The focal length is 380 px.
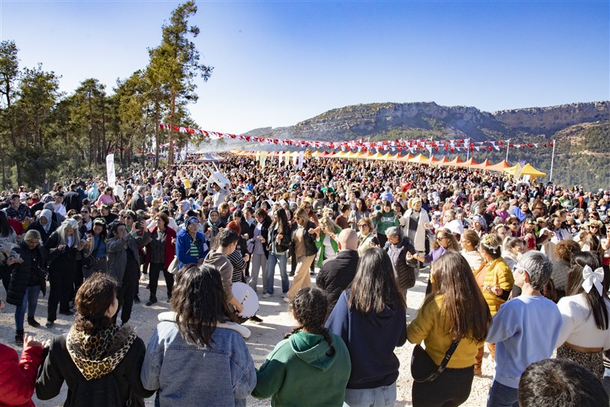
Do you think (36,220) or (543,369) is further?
(36,220)

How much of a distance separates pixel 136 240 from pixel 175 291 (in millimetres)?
4342

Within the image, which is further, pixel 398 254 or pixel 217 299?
pixel 398 254

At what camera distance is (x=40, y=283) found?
4770 millimetres

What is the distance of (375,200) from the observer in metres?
10.8

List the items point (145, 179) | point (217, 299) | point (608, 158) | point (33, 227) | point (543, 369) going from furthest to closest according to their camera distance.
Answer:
point (608, 158), point (145, 179), point (33, 227), point (217, 299), point (543, 369)

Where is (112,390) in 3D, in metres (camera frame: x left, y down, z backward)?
(0.97, 0.94, -1.94)

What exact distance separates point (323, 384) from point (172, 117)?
98.3 feet

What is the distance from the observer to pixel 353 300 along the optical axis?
7.66ft

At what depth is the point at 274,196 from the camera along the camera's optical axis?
12164mm

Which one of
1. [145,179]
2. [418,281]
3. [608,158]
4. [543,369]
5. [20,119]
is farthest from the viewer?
[608,158]

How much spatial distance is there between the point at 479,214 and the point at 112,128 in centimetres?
4332

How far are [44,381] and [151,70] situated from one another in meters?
30.3

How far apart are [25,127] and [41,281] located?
28682 millimetres

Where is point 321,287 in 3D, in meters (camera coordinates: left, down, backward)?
(-0.15, 0.75, -3.42)

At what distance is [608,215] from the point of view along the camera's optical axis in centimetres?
1035

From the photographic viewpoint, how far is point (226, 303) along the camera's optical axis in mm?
1991

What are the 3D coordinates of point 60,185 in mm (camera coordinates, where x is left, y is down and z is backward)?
(7360, -553, -11539)

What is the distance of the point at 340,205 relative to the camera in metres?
10.5

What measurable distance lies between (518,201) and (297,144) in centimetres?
2472

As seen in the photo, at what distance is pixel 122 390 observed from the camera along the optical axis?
1.98 meters

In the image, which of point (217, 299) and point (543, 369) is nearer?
point (543, 369)

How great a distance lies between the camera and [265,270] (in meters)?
6.93
